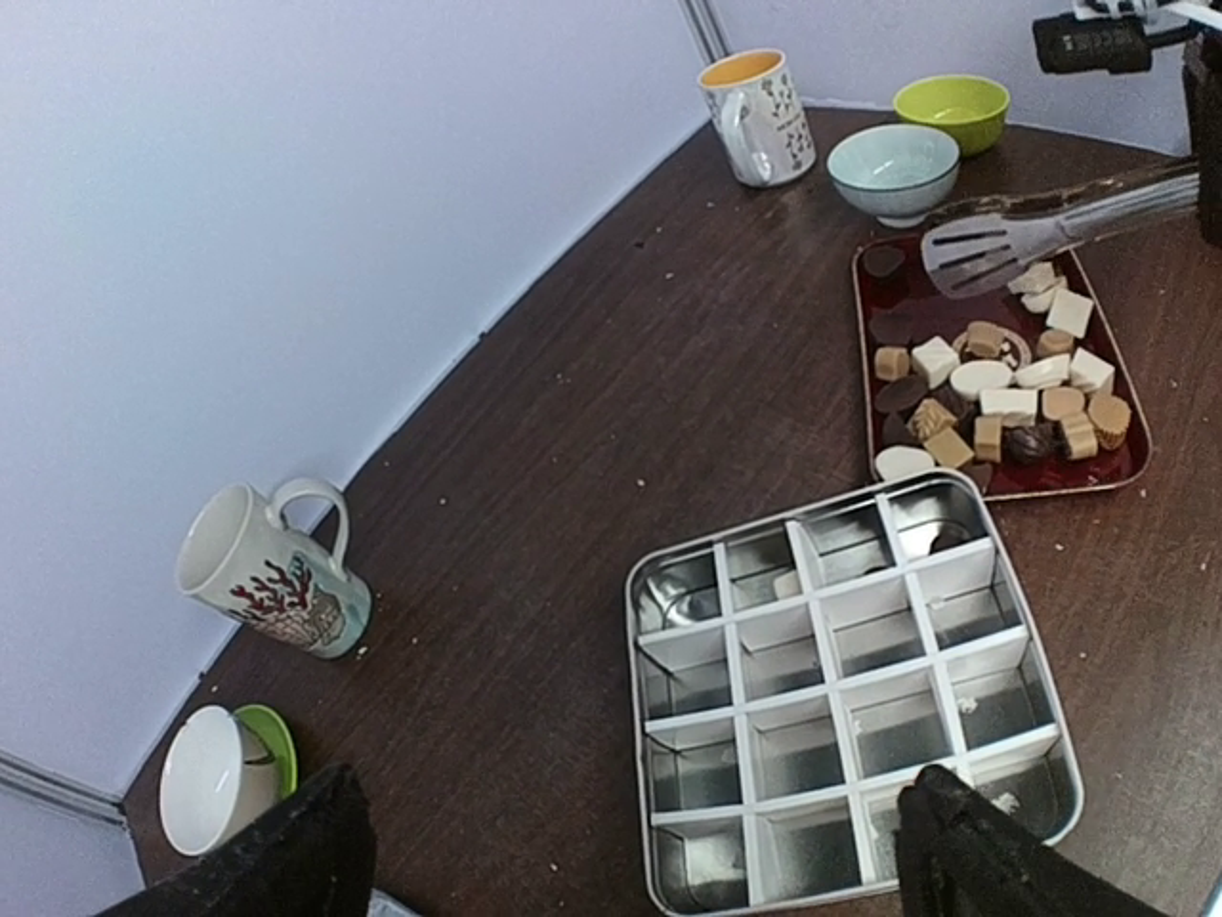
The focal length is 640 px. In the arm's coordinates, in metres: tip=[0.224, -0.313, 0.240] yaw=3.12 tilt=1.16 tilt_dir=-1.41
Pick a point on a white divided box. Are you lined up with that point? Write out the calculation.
White divided box: pixel (791, 711)
Where the gripper would land, going straight down: (821, 875)
Error right in the picture ≈ -0.001 m
Error up in the picture ≈ 0.073 m
Picture right, in the arm's axes = (cos(yaw), sin(yaw)) = (cos(3.12), sin(3.12)) = (-1.000, 0.022)
Picture up, in the arm's axes = (-sin(yaw), cos(yaw)) = (-0.022, -1.000)
Move = error right × picture right + error up × picture up = -0.001 × (-1.000, 0.022) + 0.073 × (-0.022, -1.000) = (-0.001, -0.073) m
Target = tip + move = (0.224, -0.313) + (-0.001, -0.073) = (0.223, -0.386) m
Distance to move = √((-0.001)² + (-0.073)²) = 0.073 m
Lined up (within 0.02 m)? 0.073 ≥ 0.02, so no
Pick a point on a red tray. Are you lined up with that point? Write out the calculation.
Red tray: pixel (905, 295)
Where the gripper would land, going straight down: (821, 875)
Error right in the picture ≈ 0.129 m
Error up in the picture ≈ 0.359 m
Picture right, in the arm's axes = (cos(yaw), sin(yaw)) = (cos(3.12), sin(3.12)) = (-1.000, 0.022)
Picture up, in the arm's axes = (-sin(yaw), cos(yaw)) = (-0.022, -1.000)
Move = error right × picture right + error up × picture up = 0.129 × (-1.000, 0.022) + 0.359 × (-0.022, -1.000) = (-0.137, -0.356) m
Target = tip + move = (0.224, -0.313) + (-0.137, -0.356) = (0.087, -0.669) m
Distance to move = √((-0.137)² + (-0.356)²) = 0.381 m
Lined up (within 0.02 m)? 0.381 ≥ 0.02, so no
